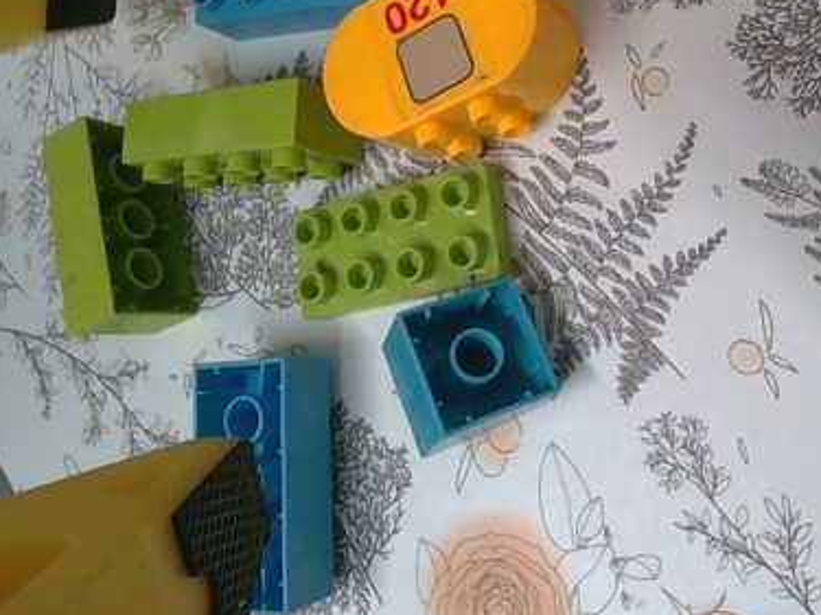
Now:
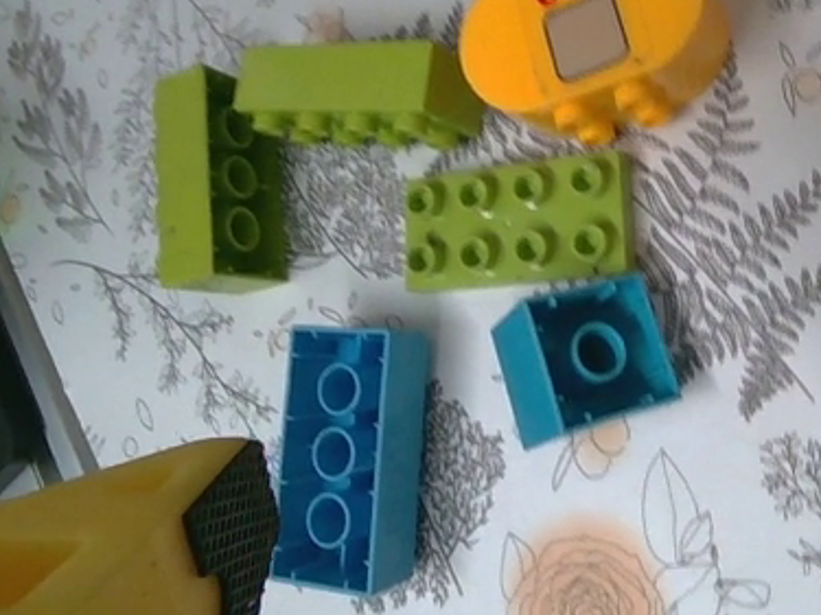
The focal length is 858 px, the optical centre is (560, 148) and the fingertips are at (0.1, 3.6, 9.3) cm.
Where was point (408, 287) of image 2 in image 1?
[305, 315]
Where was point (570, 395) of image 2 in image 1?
[451, 399]
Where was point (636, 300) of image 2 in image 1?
[511, 303]
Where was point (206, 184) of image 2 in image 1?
[99, 228]
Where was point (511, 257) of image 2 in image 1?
[394, 275]
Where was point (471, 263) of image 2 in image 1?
[358, 285]
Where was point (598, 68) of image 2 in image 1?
[449, 87]
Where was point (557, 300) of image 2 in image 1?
[432, 311]
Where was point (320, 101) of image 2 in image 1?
[202, 146]
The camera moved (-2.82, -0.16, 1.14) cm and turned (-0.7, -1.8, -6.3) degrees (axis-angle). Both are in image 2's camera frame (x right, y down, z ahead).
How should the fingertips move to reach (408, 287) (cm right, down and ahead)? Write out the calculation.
Same point in image 1: (305, 315)
Lens distortion: small
Without the rotation = (305, 315) rotated by (0.7, 1.8, 6.3) degrees = (319, 276)
Parallax in x = 319 − 408 = -89 px
Pixels from centre = 319 − 560 = -241 px
Depth = (focal length × move right − pixels from centre × move ahead) ÷ parallax = (858 × (-2.82) − (-241) × 1.14) ÷ (-89) = (-2419.56 − (-274.74)) ÷ (-89) = -2144.82 ÷ (-89) = 24.1 cm
Right of the camera = (x − centre x) × depth ÷ focal length = (408 − 560) × 24.1 ÷ 858 = -4.3 cm
Down from the camera = (y − centre y) × depth ÷ focal length = (287 − 148) × 24.1 ÷ 858 = 3.9 cm
Offset = (right, down, depth) − fingertips = (-4.3, 3.9, 24.1) − (0.1, 3.6, 9.3) = (-4.4, 0.3, 14.8) cm
Between the fingers? no
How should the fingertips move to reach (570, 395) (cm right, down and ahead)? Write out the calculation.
Same point in image 1: (451, 399)
Lens distortion: small
Without the rotation = (451, 399) rotated by (0.7, 1.8, 6.3) degrees = (452, 375)
Parallax in x = 452 − 570 = -118 px
Pixels from centre = 452 − 560 = -108 px
Depth = (focal length × move right − pixels from centre × move ahead) ÷ parallax = (858 × (-2.82) − (-108) × 1.14) ÷ (-118) = (-2419.56 − (-123.12)) ÷ (-118) = -2296.44 ÷ (-118) = 19.5 cm
Right of the camera = (x − centre x) × depth ÷ focal length = (570 − 560) × 19.5 ÷ 858 = 0.2 cm
Down from the camera = (y − centre y) × depth ÷ focal length = (395 − 148) × 19.5 ÷ 858 = 5.6 cm
Offset = (right, down, depth) − fingertips = (0.2, 5.6, 19.5) − (0.1, 3.6, 9.3) = (0.1, 2.0, 10.2) cm
Between the fingers? no
